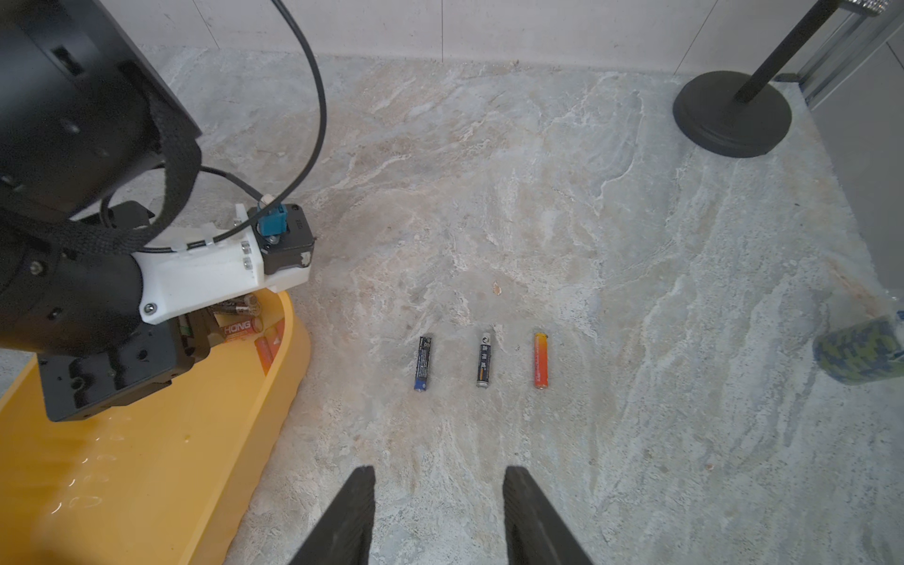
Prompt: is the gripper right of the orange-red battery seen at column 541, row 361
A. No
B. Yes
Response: A.

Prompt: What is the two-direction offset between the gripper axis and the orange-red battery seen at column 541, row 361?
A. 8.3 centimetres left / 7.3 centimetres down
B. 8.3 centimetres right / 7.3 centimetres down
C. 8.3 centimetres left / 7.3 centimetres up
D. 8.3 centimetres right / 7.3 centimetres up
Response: B.

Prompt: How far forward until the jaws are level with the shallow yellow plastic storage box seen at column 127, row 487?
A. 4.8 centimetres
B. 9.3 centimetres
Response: B.

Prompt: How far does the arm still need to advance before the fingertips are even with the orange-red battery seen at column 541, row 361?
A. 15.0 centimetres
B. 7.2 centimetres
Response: A.

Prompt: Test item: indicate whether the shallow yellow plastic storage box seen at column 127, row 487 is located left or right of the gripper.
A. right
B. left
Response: B.

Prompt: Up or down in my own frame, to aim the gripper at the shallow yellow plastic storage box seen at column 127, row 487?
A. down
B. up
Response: A.

